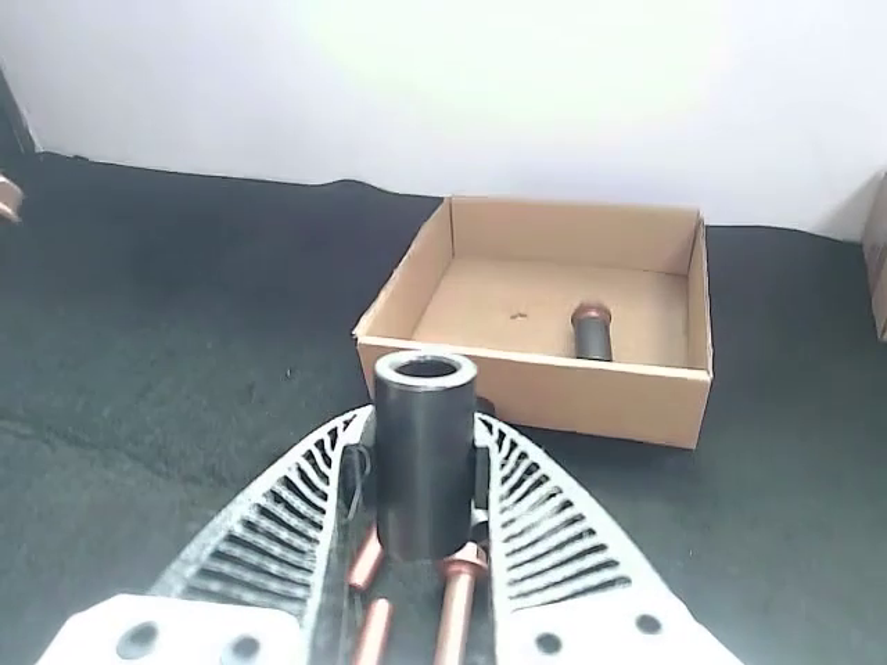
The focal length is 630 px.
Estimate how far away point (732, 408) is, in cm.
29.3
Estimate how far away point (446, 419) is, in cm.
11.0
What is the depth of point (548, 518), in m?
0.10
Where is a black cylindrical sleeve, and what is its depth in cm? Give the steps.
Position in the image: (423, 452)
Endpoints: (422, 560), (426, 351)
Size in the image = √((426 - 422)² + (560 - 351)²) = 209 px
True size ≈ 3.9 cm
Distance from the camera = focal length · true size / size in the image = 630 · 3.9 / 209 = 11.8 cm
